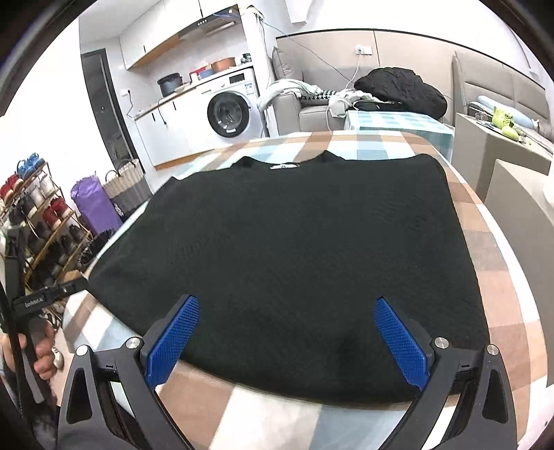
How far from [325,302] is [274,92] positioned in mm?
2113

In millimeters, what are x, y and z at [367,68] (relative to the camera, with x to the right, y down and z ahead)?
(925, -1986, 1692)

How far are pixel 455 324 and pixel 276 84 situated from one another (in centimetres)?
223.4

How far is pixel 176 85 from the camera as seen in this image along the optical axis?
2.05m

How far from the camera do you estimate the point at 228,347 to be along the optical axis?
15.4cm

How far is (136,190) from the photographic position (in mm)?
1534

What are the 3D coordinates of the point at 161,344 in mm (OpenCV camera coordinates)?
(-51, 42, 69)

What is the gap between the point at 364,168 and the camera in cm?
31.2

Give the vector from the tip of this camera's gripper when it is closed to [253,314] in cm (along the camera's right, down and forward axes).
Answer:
(-2.9, 2.5, 4.4)

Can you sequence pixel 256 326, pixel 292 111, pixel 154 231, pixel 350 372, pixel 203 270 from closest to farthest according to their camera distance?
pixel 350 372, pixel 256 326, pixel 203 270, pixel 154 231, pixel 292 111

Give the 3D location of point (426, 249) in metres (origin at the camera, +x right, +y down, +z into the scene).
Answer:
(0.141, 0.008, 0.181)

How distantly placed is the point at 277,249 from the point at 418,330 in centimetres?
16.1

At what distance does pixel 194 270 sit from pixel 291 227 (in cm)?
12.0

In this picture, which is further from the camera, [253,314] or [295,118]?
[295,118]

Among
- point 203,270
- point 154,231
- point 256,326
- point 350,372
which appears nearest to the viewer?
point 350,372

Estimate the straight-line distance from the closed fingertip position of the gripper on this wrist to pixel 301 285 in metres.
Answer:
0.06

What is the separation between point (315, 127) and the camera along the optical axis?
177.3 centimetres

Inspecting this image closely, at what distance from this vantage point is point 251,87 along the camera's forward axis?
1882 millimetres

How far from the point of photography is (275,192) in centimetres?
30.5

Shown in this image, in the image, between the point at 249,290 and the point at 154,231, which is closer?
the point at 249,290

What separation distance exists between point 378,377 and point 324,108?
6.934ft

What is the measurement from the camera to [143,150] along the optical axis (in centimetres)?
266.7

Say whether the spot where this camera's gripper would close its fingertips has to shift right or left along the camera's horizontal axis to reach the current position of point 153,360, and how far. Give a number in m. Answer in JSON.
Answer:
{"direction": "left", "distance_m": 0.052}

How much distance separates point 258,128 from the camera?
2.16 meters

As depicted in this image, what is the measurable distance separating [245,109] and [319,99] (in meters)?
0.82

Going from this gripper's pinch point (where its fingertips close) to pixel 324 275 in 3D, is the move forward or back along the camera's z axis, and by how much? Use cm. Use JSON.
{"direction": "forward", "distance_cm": 5.8}

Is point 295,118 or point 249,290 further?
point 295,118
